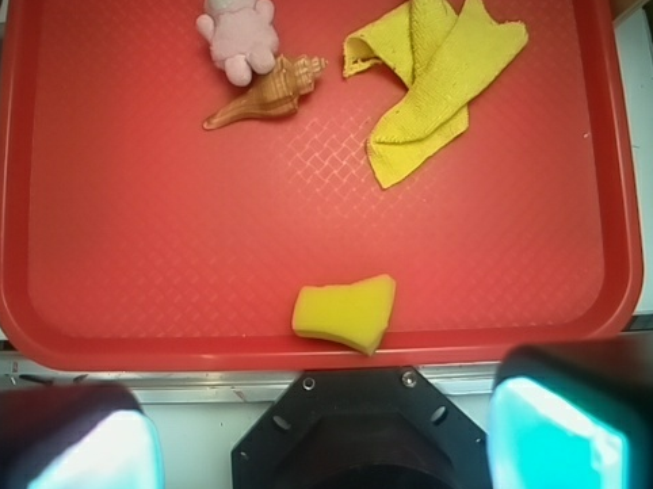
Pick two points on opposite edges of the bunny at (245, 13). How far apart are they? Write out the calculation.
Physical size ≈ 4.7 cm
Edges: (199, 30), (272, 4)
Size in the image = √((272 − 199)² + (30 − 4)²) = 77 px
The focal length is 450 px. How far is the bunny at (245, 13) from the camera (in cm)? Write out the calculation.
Depth = focal length × physical size ÷ size in the image = 450 × 4.7 ÷ 77 = 27.5 cm
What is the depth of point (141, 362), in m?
0.266
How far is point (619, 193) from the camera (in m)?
0.283
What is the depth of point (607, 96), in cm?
29.0
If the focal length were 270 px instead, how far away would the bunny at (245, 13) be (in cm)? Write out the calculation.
Depth = focal length × physical size ÷ size in the image = 270 × 4.7 ÷ 77 = 16.5 cm
